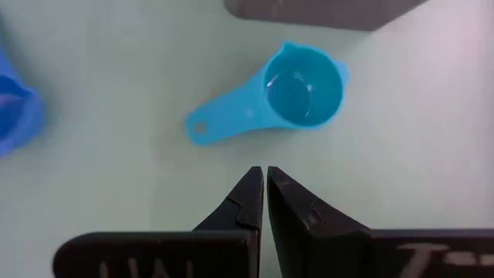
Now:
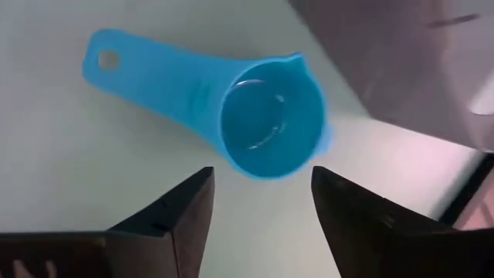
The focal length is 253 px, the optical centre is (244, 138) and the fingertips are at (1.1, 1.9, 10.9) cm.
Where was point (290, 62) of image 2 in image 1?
[283, 50]
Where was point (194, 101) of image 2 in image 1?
[252, 113]
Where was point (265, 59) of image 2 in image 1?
[269, 60]
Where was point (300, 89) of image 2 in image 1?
[304, 58]
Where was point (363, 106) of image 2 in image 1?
[359, 30]
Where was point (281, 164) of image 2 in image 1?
[329, 107]
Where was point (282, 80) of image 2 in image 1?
[290, 62]
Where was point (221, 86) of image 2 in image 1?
[259, 95]
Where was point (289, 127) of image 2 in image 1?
[316, 84]
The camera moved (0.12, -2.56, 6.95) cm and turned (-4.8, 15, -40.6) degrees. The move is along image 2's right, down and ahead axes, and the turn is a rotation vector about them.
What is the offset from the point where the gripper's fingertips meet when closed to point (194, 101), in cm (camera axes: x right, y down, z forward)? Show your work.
In image 1: (252, 113)
Lens distortion: small, but the shift is too small to rely on once the turn is undone
Depth by eye ≈ 12.8 cm
Right of the camera = (x - centre x) × depth / focal length = (194 - 244) × 12.8 / 253 = -2.5 cm
Down from the camera = (y - centre y) × depth / focal length = (101 - 138) × 12.8 / 253 = -1.9 cm
From the fingertips = (right, down, depth) - fingertips = (-2.5, -1.9, 12.8) - (1.1, 1.9, 10.9) = (-3.6, -3.8, 1.9) cm
Between the fingers? no
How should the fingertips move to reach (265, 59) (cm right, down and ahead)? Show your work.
In image 1: (269, 60)
Lens distortion: small
Corrected for the turn = (269, 60) rotated by (4.8, -15, 40.6) degrees = (260, 53)
Disparity in y = 53 - 59 = -6 px, too small to triangulate
Depth by eye ≈ 13.7 cm
Right of the camera = (x - centre x) × depth / focal length = (265 - 244) × 13.7 / 253 = 1.1 cm
Down from the camera = (y - centre y) × depth / focal length = (59 - 138) × 13.7 / 253 = -4.3 cm
From the fingertips = (right, down, depth) - fingertips = (1.1, -4.3, 13.7) - (1.1, 1.9, 10.9) = (0.0, -6.2, 2.8) cm
Between the fingers? no
